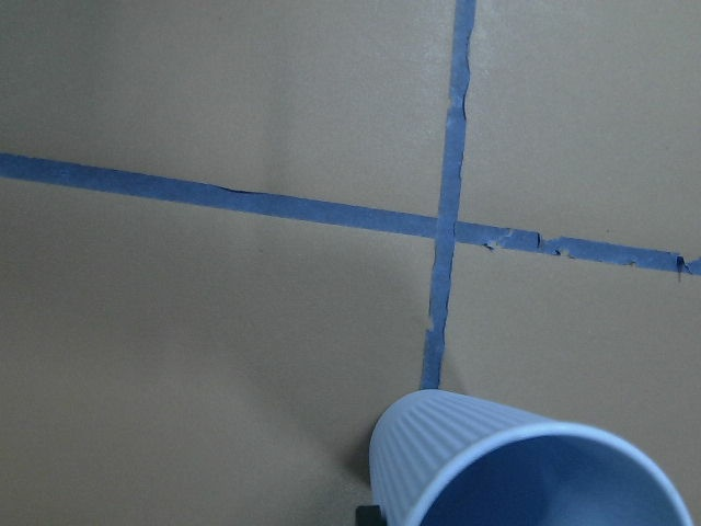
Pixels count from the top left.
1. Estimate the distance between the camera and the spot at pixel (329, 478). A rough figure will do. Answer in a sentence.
Relative to the camera, the spot at pixel (329, 478) sits at a depth of 22 centimeters.
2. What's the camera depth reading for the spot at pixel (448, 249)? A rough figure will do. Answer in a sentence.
The distance from the camera to the spot at pixel (448, 249) is 24 centimeters.
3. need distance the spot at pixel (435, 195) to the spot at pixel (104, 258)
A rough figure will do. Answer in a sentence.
The segment joining the spot at pixel (435, 195) and the spot at pixel (104, 258) has a length of 15 centimeters.
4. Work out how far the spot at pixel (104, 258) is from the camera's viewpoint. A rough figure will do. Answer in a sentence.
From the look of it, the spot at pixel (104, 258) is 21 centimeters from the camera.
